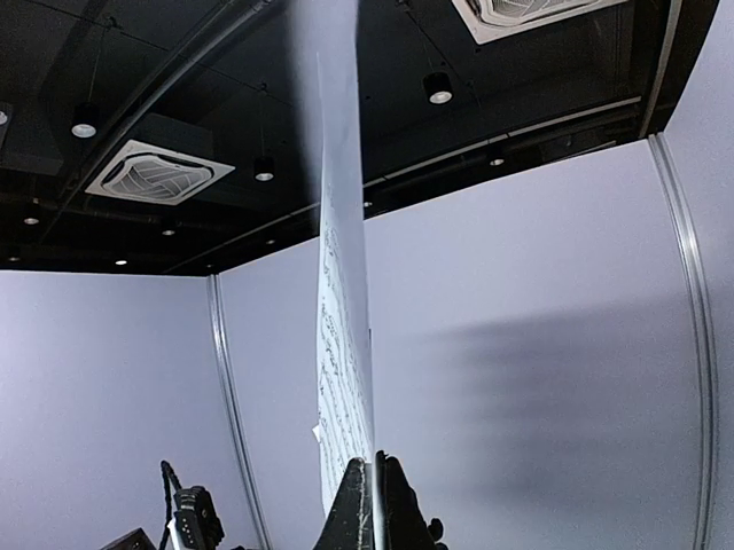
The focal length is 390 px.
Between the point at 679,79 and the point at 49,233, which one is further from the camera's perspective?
the point at 49,233

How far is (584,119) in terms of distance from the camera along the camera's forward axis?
2.946m

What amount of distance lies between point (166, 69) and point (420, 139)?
2415mm

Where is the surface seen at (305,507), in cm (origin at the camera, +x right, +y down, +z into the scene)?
(-18.0, 66.2, 96.0)

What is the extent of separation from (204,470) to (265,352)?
40.6cm

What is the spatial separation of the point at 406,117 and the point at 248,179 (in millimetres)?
1609

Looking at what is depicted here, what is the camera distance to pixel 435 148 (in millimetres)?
3525

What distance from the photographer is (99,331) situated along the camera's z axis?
0.813m

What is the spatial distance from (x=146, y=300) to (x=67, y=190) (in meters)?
2.687

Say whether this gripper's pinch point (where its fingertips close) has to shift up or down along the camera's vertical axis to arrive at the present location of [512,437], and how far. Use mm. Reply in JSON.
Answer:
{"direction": "down", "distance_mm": 271}

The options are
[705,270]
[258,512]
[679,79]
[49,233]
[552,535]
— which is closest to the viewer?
[705,270]

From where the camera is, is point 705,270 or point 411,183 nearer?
point 705,270

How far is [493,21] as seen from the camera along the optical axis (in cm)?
161.5

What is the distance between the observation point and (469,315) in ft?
2.452

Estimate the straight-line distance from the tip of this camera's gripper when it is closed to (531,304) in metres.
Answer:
0.662

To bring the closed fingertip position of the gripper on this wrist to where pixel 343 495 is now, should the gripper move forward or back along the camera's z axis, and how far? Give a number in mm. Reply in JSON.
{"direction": "back", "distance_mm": 20}

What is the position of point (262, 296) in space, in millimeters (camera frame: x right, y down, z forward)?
(-294, 65, 1046)

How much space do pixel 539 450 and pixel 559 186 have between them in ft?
1.665

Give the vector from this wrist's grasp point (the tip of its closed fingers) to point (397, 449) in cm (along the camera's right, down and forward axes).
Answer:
(6.1, 34.6, 72.4)

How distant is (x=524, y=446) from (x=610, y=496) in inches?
8.44

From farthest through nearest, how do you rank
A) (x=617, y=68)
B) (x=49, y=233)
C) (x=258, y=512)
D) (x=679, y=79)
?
(x=49, y=233)
(x=617, y=68)
(x=679, y=79)
(x=258, y=512)

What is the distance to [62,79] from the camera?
1856mm

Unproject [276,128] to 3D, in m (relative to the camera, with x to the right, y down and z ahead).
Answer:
(-0.771, -1.198, 3.054)

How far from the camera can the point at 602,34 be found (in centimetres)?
229.1

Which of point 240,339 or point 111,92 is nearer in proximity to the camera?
point 240,339

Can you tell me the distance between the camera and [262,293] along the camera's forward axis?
1.046 m

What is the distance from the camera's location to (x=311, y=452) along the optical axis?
3.108ft
